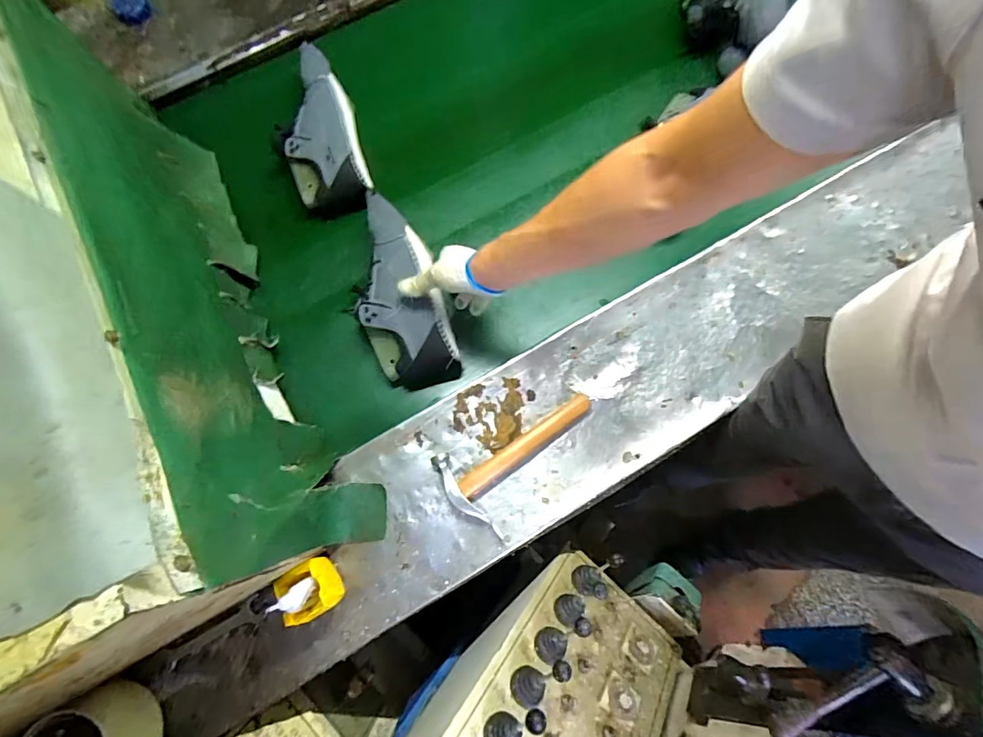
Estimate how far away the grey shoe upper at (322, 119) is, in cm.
80.2
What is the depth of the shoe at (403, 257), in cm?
72.1
